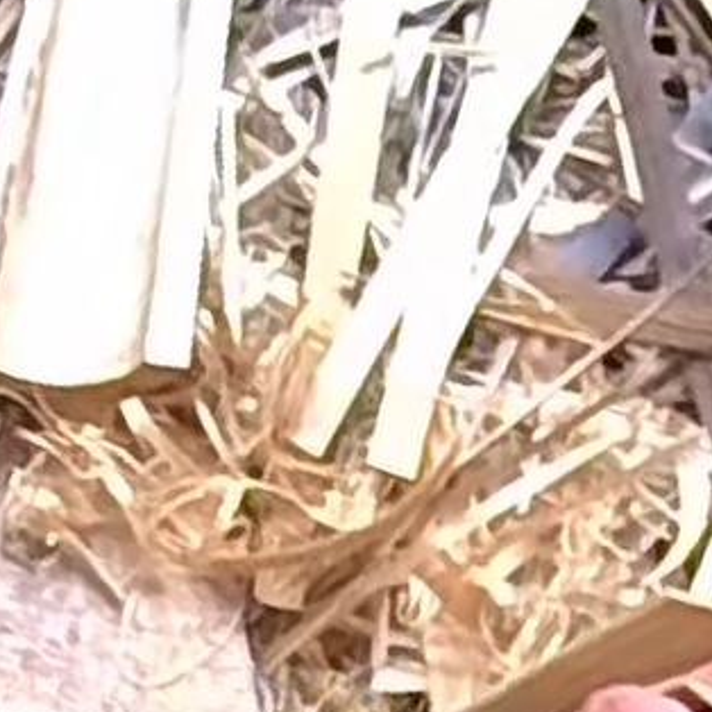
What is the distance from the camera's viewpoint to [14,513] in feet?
1.76

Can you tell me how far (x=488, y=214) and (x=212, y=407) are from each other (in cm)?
12.3

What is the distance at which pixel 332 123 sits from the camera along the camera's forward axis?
1.941 ft

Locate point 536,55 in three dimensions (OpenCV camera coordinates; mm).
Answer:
(64, -107, 619)

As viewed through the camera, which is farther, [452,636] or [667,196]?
[667,196]

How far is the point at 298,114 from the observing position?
0.59 metres

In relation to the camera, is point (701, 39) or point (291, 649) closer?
point (291, 649)

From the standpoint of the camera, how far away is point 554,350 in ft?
1.90

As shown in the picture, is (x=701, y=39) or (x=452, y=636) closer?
(x=452, y=636)

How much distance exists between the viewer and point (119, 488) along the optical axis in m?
0.53

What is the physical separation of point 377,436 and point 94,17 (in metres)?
0.17

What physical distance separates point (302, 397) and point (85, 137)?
0.11m

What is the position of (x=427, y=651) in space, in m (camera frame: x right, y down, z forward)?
(0.022, 0.091, 0.545)

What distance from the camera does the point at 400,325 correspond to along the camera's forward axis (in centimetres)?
56.6

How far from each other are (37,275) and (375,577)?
5.55 inches

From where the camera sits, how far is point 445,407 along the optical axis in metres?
0.56

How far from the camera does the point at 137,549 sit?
1.784 feet

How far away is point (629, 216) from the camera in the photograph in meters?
0.61

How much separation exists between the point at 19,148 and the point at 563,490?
20.8 cm

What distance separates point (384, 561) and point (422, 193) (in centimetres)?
12.9

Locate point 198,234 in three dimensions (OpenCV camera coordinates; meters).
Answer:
(-0.050, -0.039, 0.552)
